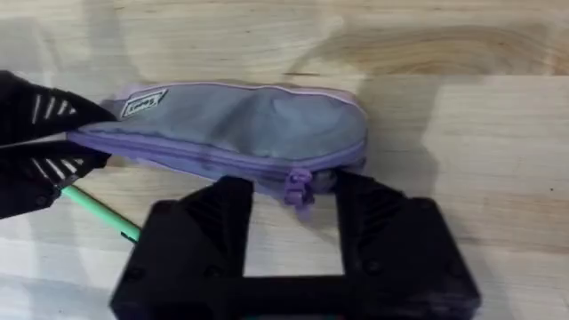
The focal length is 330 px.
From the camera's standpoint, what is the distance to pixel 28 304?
37.6cm

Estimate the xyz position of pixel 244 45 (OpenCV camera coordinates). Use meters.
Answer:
(-0.037, -0.092, 0.273)

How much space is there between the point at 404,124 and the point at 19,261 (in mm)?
436

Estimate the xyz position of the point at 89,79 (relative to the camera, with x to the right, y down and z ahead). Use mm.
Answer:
(-188, -72, 307)

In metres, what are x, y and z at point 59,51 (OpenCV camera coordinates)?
(-0.217, -0.099, 0.307)

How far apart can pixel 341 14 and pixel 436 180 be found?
15.2 centimetres

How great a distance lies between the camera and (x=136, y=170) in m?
0.315

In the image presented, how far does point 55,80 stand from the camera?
0.314 m

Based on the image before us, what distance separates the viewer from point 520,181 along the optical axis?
252 millimetres

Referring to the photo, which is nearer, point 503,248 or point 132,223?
point 503,248

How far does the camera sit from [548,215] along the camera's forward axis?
0.253 metres

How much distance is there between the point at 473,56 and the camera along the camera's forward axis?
0.796 ft

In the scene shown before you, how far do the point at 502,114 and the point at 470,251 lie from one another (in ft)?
0.374

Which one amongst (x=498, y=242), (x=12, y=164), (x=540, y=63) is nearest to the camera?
(x=12, y=164)

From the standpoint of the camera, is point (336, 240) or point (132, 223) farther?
point (132, 223)

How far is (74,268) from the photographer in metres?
0.353

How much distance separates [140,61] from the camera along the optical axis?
294mm

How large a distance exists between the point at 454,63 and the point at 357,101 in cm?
7.6

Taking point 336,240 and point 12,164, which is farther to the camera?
point 336,240

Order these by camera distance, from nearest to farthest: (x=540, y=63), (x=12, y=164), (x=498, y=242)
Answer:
1. (x=12, y=164)
2. (x=540, y=63)
3. (x=498, y=242)

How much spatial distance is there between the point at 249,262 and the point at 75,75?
0.800ft

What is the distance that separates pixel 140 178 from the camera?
31.6cm

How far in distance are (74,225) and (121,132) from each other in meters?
0.194
